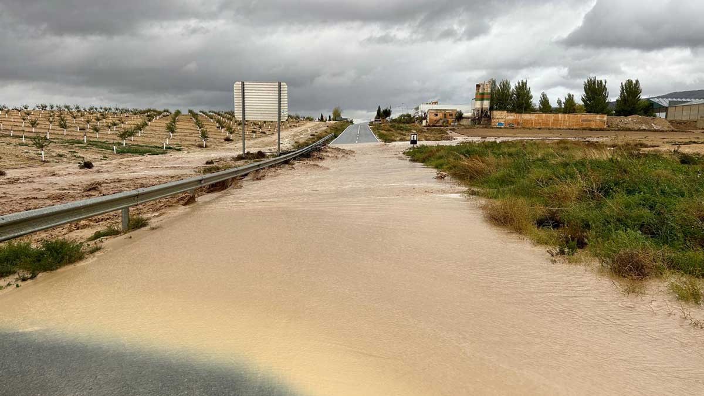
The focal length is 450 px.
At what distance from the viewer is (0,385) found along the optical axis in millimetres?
3094

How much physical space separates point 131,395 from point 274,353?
1.02 meters

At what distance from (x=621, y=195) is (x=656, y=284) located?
14.7 feet

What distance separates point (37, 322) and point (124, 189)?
10323 millimetres

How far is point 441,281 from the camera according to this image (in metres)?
5.36

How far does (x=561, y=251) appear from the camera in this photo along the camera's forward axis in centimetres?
666

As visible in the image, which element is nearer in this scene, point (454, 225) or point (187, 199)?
point (454, 225)

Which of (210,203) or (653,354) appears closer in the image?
(653,354)

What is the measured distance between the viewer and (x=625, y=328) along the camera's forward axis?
13.7ft

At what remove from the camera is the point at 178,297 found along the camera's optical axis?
15.4ft

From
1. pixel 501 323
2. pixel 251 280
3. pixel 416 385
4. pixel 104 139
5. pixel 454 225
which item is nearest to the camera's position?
pixel 416 385

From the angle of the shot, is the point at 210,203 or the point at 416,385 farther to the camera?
the point at 210,203

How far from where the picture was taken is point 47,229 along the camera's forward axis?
616 centimetres

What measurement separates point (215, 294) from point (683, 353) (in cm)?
429

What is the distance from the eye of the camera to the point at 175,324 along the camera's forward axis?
4.04m

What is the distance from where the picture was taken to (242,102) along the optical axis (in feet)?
87.6

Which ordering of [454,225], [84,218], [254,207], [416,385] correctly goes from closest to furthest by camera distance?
[416,385] < [84,218] < [454,225] < [254,207]

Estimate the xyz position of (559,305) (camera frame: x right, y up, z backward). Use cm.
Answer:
(216, -113, -472)

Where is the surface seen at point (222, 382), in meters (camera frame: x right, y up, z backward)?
(-0.91, -1.28, -3.16)

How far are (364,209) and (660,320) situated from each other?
6554 mm

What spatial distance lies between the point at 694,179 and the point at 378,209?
24.0ft

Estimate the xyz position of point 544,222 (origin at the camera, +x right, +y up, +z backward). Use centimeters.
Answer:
(379, -49, -895)

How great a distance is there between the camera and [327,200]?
38.0 feet
